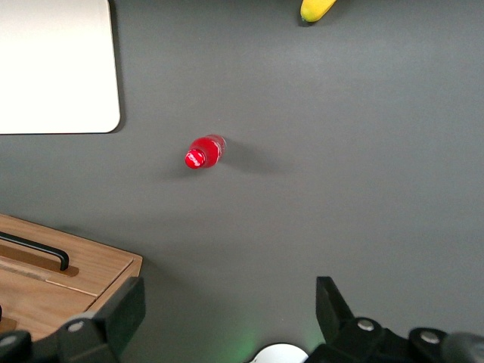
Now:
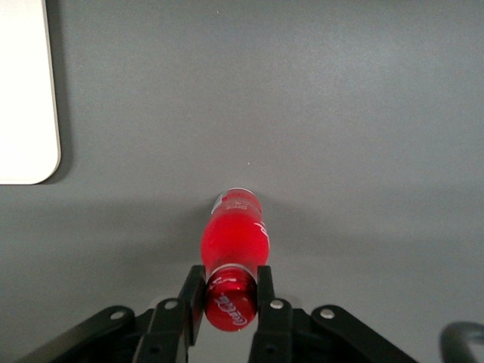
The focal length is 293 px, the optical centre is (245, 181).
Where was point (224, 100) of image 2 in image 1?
[204, 86]
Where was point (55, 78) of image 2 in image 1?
[117, 76]
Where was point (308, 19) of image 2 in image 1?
[247, 40]
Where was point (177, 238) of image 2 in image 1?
[181, 162]
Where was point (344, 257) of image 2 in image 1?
[274, 173]
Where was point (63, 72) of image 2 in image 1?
[121, 72]
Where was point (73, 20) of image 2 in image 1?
[126, 45]
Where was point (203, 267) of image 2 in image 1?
on the gripper
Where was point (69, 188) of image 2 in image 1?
[124, 134]
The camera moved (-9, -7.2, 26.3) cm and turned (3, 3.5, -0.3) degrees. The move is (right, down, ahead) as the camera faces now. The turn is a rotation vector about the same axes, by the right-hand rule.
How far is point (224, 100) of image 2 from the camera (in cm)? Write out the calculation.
In image 1: (204, 86)
Lens distortion: small
Corrected for the turn = (204, 86) rotated by (-3, -3.5, 0.3) degrees = (187, 102)
Parallax in x = 187 − 224 = -37 px
Pixels from centre = 187 − 245 = -58 px
Depth = (focal length × move right − pixels from centre × move ahead) / parallax = (293 × (-9) − (-58) × 26.3) / (-37) = (-2637 − (-1525.4)) / (-37) = -1111.6 / (-37) = 30.0 cm
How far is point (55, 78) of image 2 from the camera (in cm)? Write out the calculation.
In image 1: (117, 76)
Lens distortion: small
Corrected for the turn = (117, 76) rotated by (-3, -3.5, 0.3) degrees = (98, 90)
Parallax in x = 98 − 55 = 43 px
Pixels from centre = 98 − 245 = -147 px
Depth = (focal length × move right − pixels from centre × move ahead) / parallax = (293 × (-9) − (-147) × 26.3) / 43 = (-2637 − (-3866.1)) / 43 = 1229.1 / 43 = 28.6 cm
